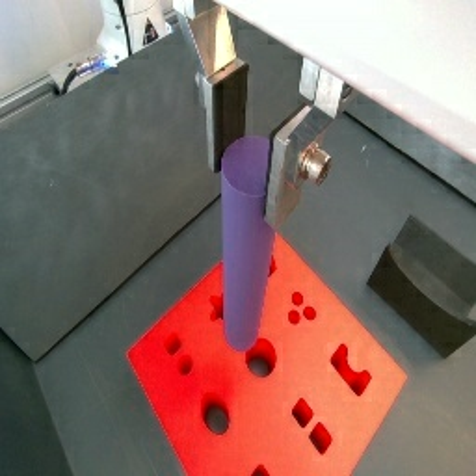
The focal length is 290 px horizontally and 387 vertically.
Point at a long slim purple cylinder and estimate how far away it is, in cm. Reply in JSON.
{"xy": [244, 251], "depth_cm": 17.1}
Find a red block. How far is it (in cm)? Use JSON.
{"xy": [309, 382], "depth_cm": 32.3}
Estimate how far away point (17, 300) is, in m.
0.363
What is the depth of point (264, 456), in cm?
29.1
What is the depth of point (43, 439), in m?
0.325
